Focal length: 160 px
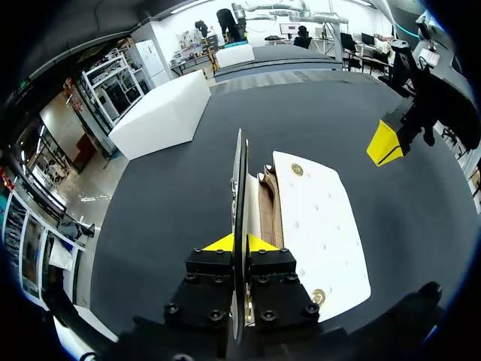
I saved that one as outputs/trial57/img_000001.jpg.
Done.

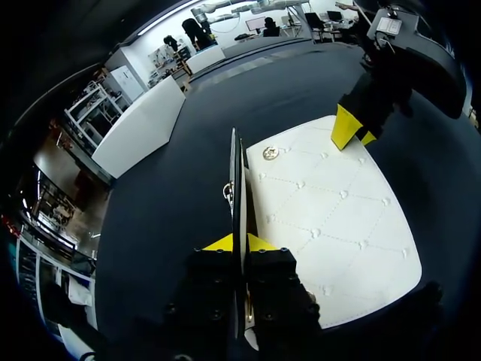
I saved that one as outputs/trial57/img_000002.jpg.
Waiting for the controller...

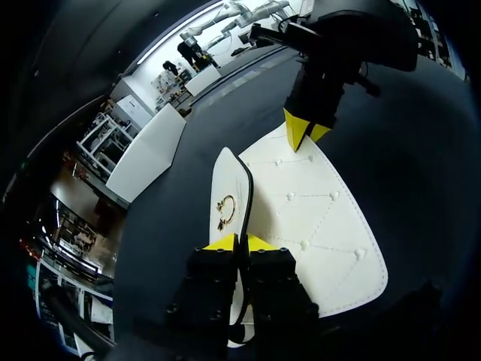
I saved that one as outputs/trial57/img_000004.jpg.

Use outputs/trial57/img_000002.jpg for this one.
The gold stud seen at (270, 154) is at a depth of 184 millimeters.
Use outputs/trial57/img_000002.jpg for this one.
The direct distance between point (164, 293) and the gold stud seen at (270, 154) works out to 253 millimeters.
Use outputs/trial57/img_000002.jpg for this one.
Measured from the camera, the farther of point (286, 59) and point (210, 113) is point (286, 59).
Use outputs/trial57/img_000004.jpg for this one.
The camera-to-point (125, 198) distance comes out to 548 millimeters.
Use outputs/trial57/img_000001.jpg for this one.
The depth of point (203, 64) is 4214 millimeters.
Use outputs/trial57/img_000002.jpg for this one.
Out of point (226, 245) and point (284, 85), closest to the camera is point (226, 245).
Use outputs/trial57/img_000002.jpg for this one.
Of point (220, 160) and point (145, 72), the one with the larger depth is point (145, 72).
